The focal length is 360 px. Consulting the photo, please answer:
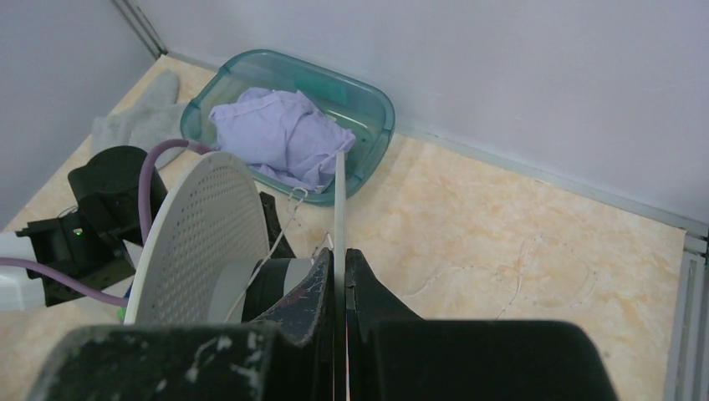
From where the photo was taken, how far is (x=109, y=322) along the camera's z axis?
573 millimetres

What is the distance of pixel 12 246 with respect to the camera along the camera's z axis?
1.051 feet

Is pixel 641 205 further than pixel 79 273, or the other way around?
pixel 641 205

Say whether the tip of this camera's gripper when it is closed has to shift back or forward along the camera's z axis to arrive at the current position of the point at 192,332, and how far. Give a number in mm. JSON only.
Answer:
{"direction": "back", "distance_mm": 116}

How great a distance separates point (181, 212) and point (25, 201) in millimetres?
855

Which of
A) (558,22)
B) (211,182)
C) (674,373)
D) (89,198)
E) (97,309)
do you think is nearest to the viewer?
(211,182)

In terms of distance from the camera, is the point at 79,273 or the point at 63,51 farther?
the point at 63,51

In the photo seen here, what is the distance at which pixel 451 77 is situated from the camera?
1.873 ft

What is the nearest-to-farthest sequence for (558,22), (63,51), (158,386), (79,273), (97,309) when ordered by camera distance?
(158,386)
(79,273)
(558,22)
(97,309)
(63,51)

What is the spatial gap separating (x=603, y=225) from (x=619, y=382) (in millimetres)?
233

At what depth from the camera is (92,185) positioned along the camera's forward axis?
0.31 meters

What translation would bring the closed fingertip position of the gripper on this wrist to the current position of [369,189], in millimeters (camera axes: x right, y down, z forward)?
(30, -45, 503)

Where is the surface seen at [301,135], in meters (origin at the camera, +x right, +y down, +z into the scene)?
(-0.091, -0.114, 0.614)

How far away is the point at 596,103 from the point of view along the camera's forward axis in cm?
49.6

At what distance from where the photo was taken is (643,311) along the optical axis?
0.53 meters

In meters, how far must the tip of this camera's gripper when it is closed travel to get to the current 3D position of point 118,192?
0.26

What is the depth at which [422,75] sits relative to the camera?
1.955 ft

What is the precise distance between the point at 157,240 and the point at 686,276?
0.72 m

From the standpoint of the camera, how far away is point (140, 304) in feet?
0.37

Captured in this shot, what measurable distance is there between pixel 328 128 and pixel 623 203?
1.691ft

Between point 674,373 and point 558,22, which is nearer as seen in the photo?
point 558,22

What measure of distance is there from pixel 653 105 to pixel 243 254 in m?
0.54

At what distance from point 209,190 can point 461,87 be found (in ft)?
1.68

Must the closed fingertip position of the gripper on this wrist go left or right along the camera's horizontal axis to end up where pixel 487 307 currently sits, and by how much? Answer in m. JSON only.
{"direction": "right", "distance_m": 0.205}

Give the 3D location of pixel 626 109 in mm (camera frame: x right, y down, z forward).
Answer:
(367, -127, 482)

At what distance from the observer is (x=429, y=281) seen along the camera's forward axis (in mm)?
572

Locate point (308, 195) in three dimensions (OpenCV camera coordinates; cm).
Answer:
(-7.2, -1.1, 57.0)
